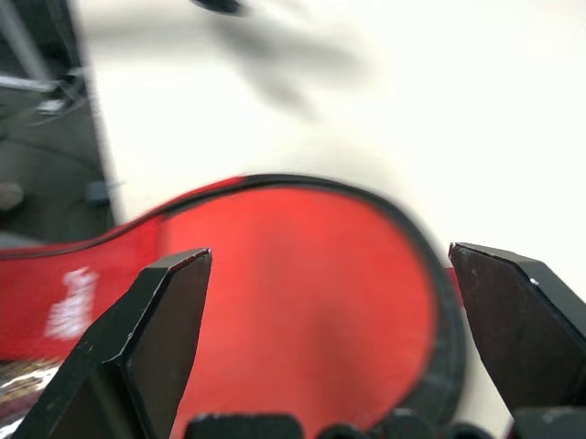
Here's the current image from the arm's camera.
The spot at 558,324 — depth, in metres? About 0.062 m.
depth from camera for the spot at 513,344
(Unit: metres) About 0.074 m.
How far does the camera sit from the spot at 505,289, in metres? About 0.077 m.
How far from the spot at 196,284 is the spot at 513,344, in metres? About 0.072 m.
